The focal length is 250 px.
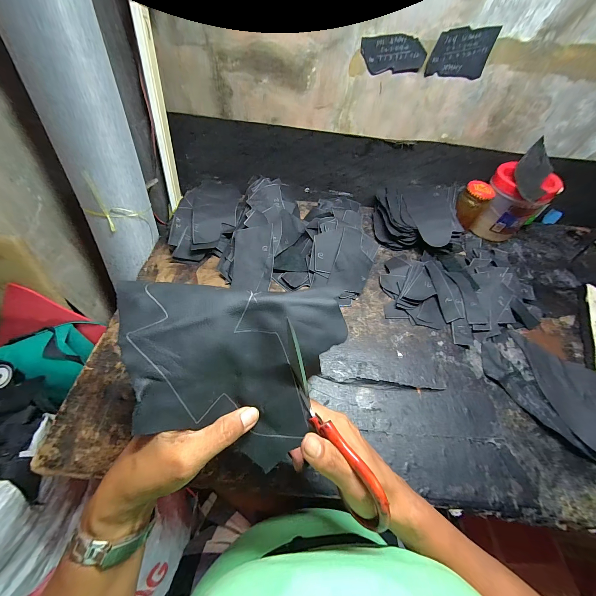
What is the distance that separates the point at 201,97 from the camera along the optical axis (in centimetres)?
56.8

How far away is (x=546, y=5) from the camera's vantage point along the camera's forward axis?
0.412 m

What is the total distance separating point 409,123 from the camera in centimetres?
56.8

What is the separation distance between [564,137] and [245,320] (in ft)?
2.632

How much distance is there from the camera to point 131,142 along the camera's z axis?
1.481 ft

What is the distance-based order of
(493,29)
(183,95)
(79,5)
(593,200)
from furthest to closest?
(593,200) → (183,95) → (493,29) → (79,5)

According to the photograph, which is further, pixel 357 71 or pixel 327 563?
pixel 357 71

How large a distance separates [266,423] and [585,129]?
84.6 centimetres

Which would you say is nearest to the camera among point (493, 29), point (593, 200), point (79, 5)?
point (79, 5)

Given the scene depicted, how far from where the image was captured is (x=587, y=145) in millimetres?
562

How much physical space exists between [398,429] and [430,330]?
19.4 cm

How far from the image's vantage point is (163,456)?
171 millimetres

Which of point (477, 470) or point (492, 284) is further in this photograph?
point (492, 284)

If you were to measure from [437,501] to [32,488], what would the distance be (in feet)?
1.960

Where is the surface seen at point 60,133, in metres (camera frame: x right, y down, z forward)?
(-0.374, -0.259, 0.402)

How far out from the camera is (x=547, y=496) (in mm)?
335

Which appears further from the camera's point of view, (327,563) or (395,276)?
(395,276)

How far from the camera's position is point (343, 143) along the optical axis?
608mm

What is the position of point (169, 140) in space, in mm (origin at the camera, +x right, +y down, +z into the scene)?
(-285, -350, 566)

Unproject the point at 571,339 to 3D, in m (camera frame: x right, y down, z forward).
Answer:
(0.513, 0.077, 0.478)

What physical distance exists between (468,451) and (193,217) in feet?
2.006

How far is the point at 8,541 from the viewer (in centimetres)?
36.9

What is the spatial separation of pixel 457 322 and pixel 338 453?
0.397 meters
